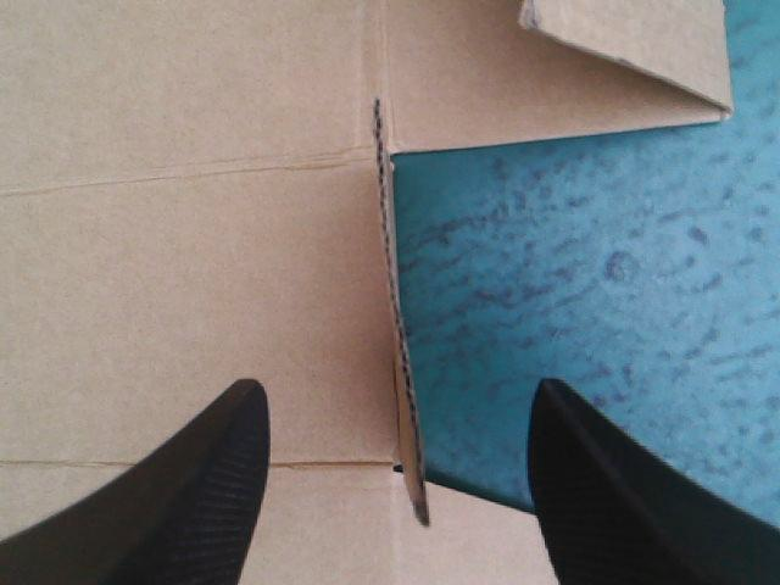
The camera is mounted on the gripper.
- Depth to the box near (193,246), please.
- 21.0cm.
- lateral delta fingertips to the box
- 7.0cm left.
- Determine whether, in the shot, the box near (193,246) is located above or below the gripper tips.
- Above.
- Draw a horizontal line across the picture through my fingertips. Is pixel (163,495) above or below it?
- Below.
